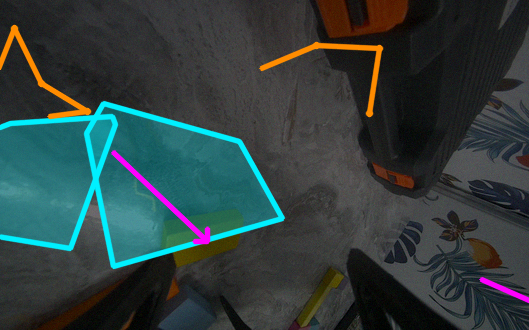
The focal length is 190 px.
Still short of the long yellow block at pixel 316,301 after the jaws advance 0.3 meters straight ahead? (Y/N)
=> N.
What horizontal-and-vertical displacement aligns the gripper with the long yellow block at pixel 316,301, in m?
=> Lining the jaws up with the long yellow block at pixel 316,301 requires a translation of 0.110 meters to the right and 0.312 meters down.
